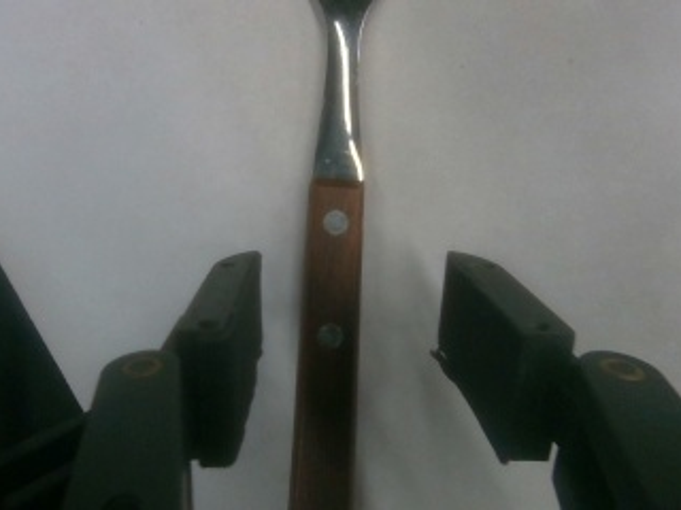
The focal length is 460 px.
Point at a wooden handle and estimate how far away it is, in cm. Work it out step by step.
Position in the image: (330, 304)
Opposite edges: (301, 344), (356, 347)
Span in pixels = sqrt((356 - 301)^2 + (347 - 344)^2) = 55 px
Actual span: about 1.4 cm
Depth = focal length * actual span / span in pixels = 460 * 1.4 / 55 = 11.7 cm
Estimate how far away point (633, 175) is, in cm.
11.9
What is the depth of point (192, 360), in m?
0.070
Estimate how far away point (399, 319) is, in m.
0.122
